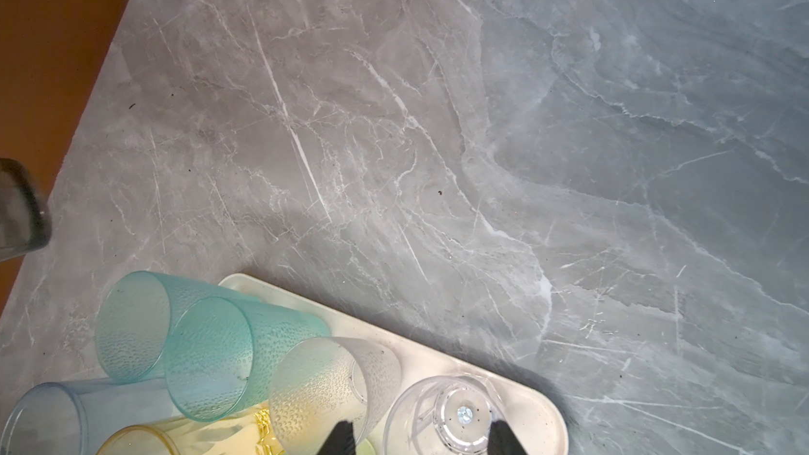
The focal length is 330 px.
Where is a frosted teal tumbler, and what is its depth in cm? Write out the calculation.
Position in the image: (230, 341)
Endpoints: (190, 307), (269, 383)
Span in pixels = √((269 - 190)² + (383 - 307)²) = 110 px
Actual span ≈ 8.0 cm
Depth = focal length × actual span / span in pixels = 330 × 8.0 / 110 = 24.0 cm
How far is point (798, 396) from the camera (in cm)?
23.2
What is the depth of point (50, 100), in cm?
53.2
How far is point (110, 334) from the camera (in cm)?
25.7
